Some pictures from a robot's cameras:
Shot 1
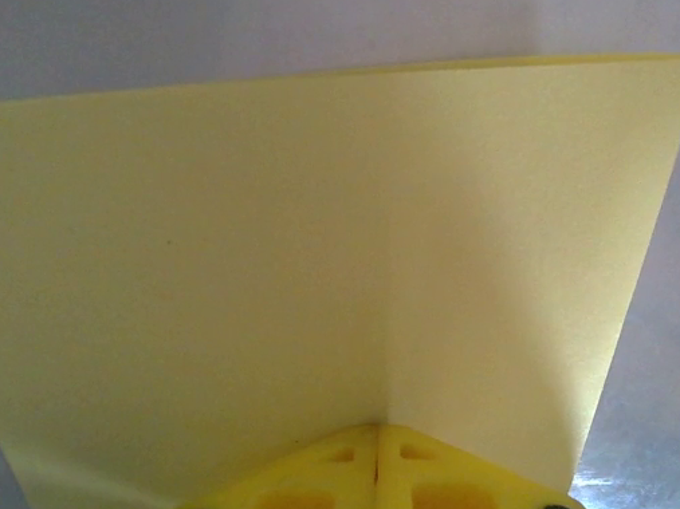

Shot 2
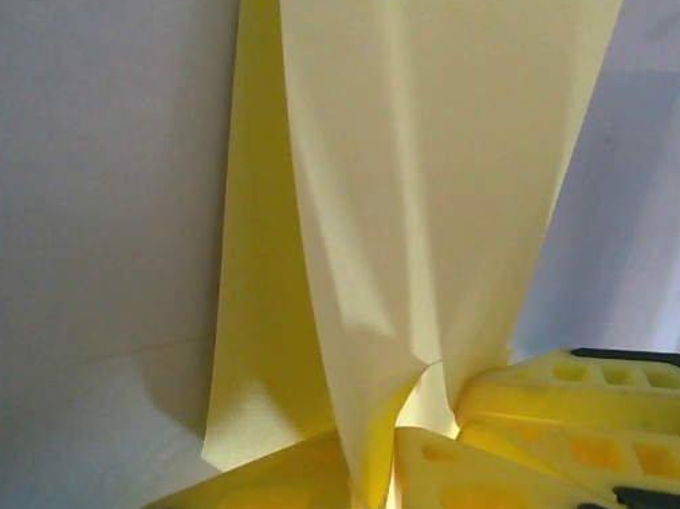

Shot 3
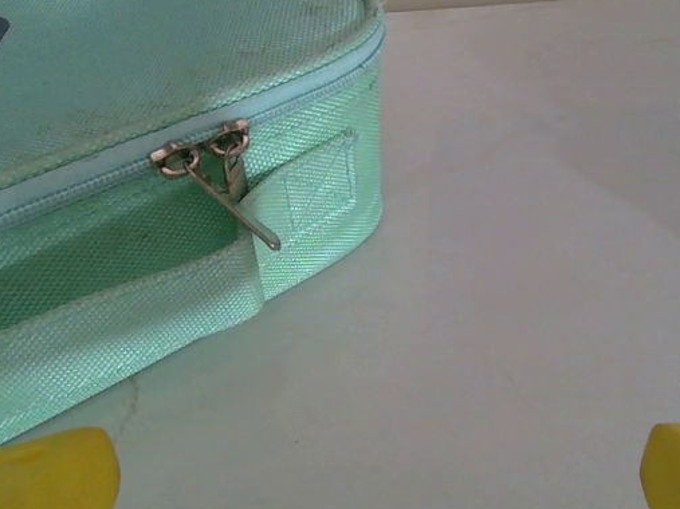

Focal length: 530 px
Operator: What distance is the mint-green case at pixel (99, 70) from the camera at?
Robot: Roughly 170 mm from the viewpoint.
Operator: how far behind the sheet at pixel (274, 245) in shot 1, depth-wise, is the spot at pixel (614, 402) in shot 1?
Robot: by 53 mm
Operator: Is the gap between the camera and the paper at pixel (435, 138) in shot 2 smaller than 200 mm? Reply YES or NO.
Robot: YES
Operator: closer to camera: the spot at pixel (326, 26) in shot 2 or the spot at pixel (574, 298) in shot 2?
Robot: Closer: the spot at pixel (326, 26) in shot 2
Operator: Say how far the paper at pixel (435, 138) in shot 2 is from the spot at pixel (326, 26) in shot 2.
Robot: About 33 mm apart.
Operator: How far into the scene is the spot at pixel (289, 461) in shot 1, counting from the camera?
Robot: 77 mm from the camera.
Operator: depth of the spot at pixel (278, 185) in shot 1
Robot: Its depth is about 64 mm.
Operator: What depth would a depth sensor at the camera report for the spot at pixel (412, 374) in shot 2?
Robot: Depth: 113 mm.
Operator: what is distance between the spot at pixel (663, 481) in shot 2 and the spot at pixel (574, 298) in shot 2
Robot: The distance is about 94 mm.
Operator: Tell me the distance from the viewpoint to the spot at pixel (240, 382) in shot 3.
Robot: It's about 186 mm away.
